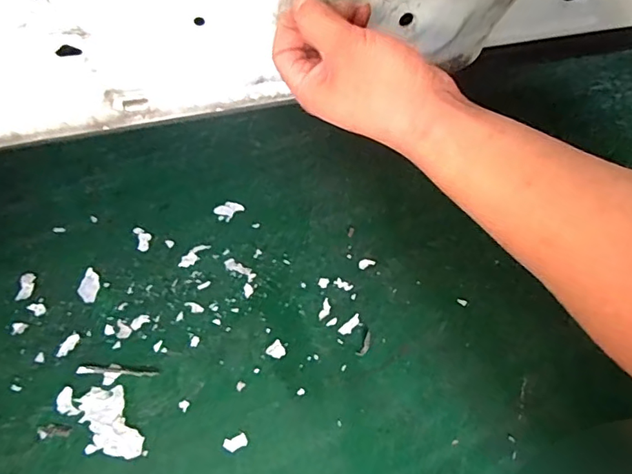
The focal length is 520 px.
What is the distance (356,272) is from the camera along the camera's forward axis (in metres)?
0.748

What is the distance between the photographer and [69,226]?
82.4 cm

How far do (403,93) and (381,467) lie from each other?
0.434 m

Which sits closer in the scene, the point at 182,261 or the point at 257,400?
the point at 257,400

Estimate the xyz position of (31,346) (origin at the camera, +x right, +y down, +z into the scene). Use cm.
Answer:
(-37.0, 14.3, 69.2)

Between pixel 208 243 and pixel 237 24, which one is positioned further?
pixel 208 243

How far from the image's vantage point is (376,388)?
63.5 centimetres

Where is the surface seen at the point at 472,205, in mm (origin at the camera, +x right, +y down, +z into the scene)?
(97, -20, 315)

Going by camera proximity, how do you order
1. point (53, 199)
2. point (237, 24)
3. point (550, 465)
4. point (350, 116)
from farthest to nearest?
point (53, 199) > point (550, 465) > point (237, 24) > point (350, 116)

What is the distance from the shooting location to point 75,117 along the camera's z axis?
456 millimetres

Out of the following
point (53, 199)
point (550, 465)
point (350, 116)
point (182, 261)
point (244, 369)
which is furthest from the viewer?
point (53, 199)

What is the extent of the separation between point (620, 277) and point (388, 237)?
52.6 cm

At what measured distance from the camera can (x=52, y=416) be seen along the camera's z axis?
2.066 ft

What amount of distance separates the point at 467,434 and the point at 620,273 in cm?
39.8

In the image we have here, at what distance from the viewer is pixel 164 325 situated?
2.304 feet

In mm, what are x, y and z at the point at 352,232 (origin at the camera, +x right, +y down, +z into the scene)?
(57, -7, 792)

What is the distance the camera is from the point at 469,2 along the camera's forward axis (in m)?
0.418

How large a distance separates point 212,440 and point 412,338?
278 mm

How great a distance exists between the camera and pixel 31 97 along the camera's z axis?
42.8cm

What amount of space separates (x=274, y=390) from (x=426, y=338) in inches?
8.21

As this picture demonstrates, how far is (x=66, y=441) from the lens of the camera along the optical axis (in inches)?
24.05

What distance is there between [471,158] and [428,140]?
0.095 ft

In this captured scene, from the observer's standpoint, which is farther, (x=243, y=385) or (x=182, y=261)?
(x=182, y=261)
